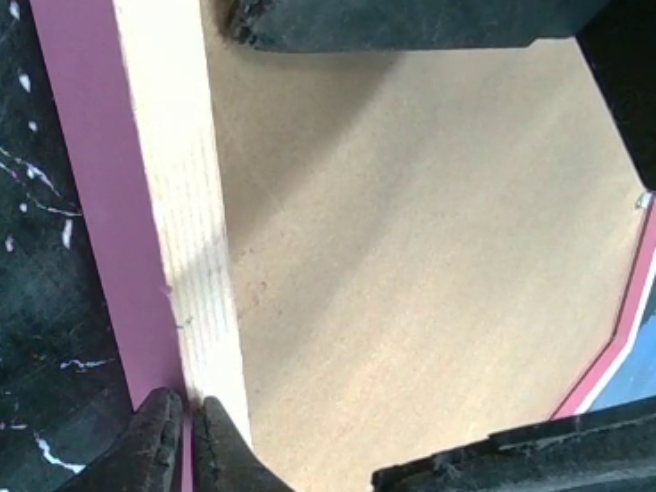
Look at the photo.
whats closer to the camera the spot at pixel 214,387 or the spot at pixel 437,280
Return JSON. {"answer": "spot at pixel 214,387"}
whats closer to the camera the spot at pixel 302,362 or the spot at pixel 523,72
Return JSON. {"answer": "spot at pixel 302,362"}
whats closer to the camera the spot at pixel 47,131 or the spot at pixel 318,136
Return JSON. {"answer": "spot at pixel 47,131"}
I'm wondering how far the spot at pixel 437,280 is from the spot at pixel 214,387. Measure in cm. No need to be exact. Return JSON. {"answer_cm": 12}
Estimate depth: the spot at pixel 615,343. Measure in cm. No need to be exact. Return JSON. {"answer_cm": 48}
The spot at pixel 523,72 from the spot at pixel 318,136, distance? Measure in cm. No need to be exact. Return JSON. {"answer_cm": 10}
